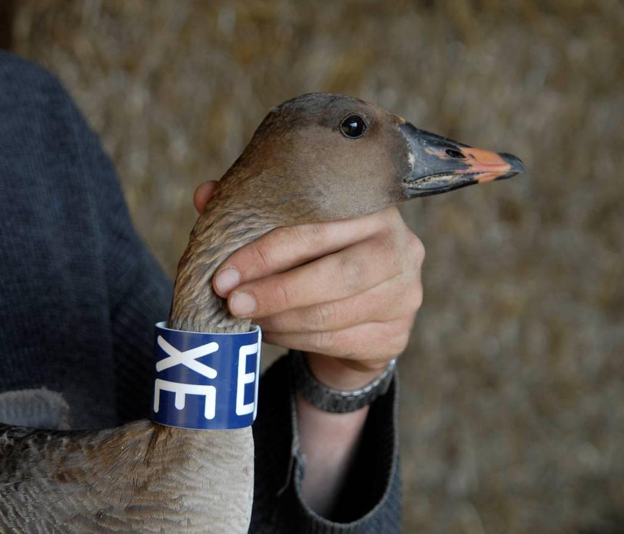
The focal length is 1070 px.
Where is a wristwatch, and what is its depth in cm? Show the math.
Pixel: (333, 394)
Edge pixels: (292, 379), (384, 394)
Apparent size = sqrt((384 - 292)^2 + (394 - 379)^2) = 93 px
Physical size: about 5.4 cm
Distance from the camera = focal length * physical size / apparent size = 1070 * 5.4 / 93 = 62.1 cm
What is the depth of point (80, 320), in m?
0.633
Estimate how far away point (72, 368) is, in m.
0.620
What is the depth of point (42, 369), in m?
0.608
